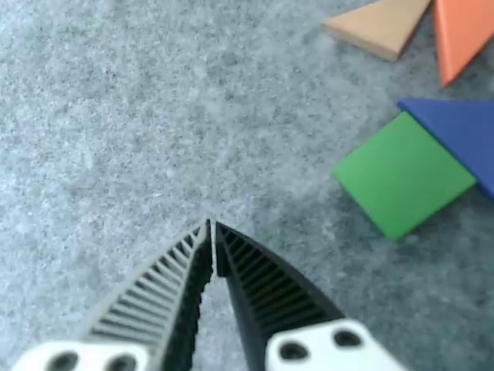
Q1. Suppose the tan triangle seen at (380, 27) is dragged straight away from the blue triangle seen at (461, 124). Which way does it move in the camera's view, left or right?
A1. Left

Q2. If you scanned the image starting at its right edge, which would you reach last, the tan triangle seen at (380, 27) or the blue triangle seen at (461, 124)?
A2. The tan triangle

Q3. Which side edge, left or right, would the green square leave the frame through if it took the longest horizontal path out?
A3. Left

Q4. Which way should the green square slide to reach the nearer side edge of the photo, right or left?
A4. Right

